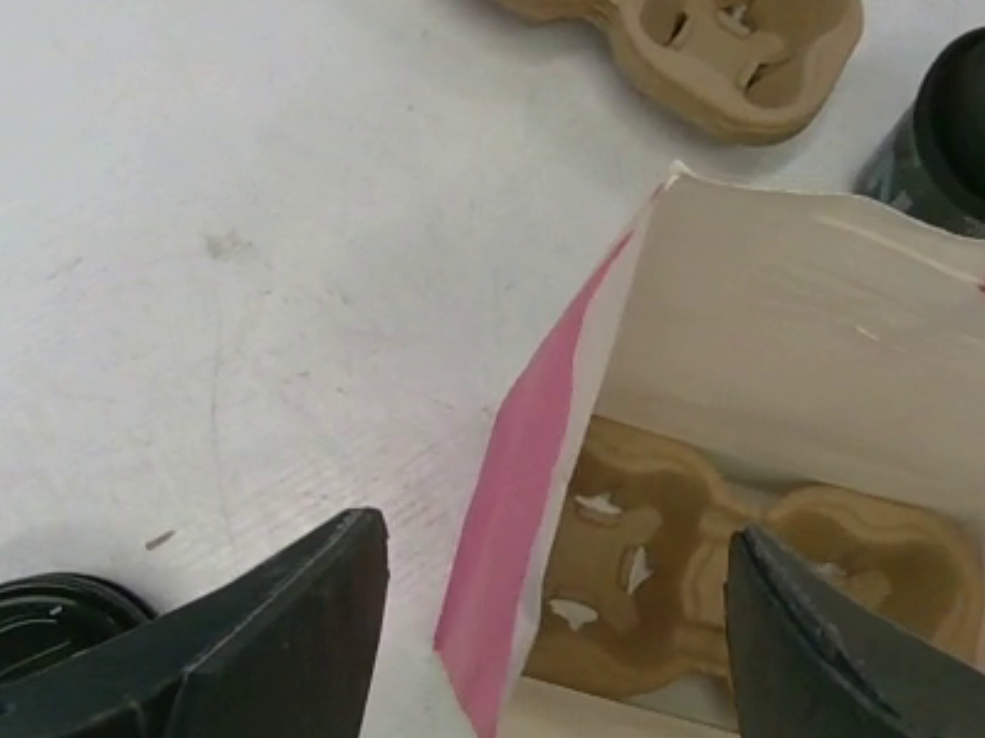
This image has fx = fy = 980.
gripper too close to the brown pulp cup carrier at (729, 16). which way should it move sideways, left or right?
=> left
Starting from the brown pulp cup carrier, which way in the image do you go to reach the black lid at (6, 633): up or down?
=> down
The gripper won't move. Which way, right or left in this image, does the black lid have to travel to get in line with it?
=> right
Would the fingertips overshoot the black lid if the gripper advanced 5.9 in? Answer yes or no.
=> yes
